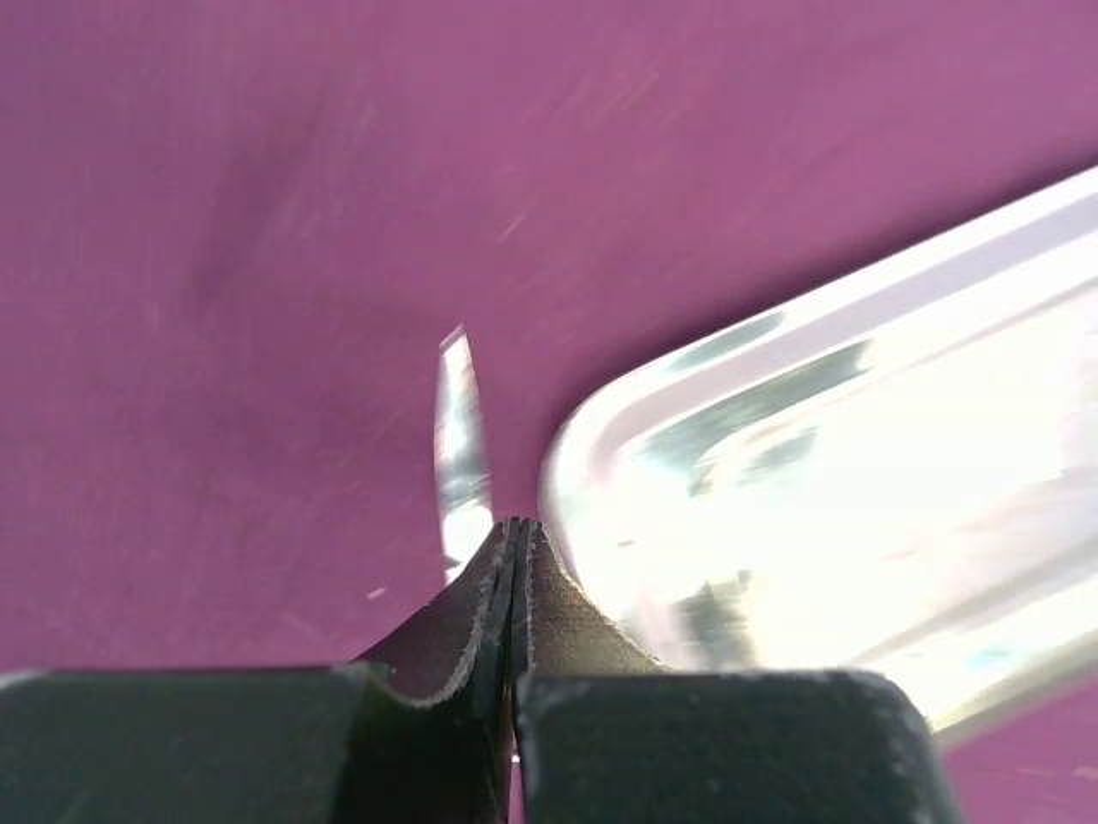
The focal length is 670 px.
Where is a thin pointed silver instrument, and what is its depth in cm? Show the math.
Position in the image: (464, 481)
Edge pixels: (435, 456), (484, 451)
Apparent size = √((484 − 435)² + (456 − 451)²) = 49 px
True size ≈ 1.3 cm
Depth = focal length × true size / apparent size = 670 × 1.3 / 49 = 17.8 cm
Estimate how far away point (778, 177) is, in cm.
17.7
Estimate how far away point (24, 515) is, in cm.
17.0
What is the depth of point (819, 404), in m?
0.193
